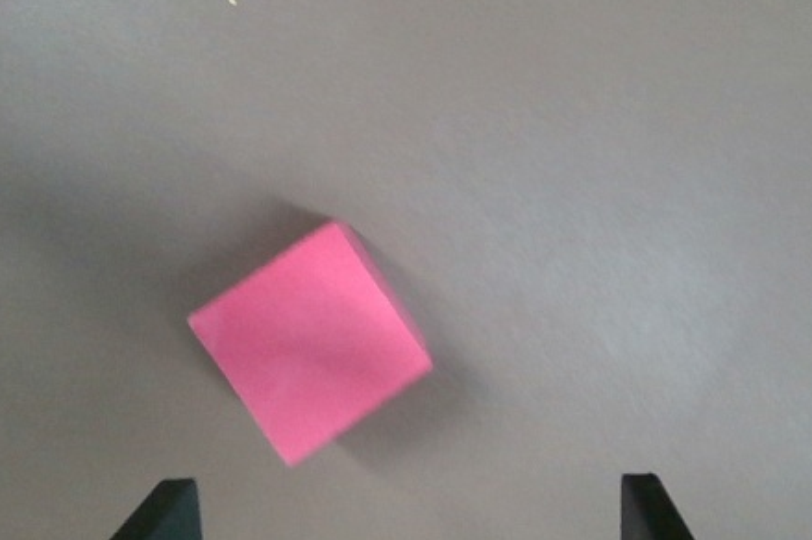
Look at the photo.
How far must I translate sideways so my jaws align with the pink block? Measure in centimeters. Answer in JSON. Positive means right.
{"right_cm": -3.7}
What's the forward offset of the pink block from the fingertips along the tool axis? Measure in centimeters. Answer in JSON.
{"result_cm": 7.6}
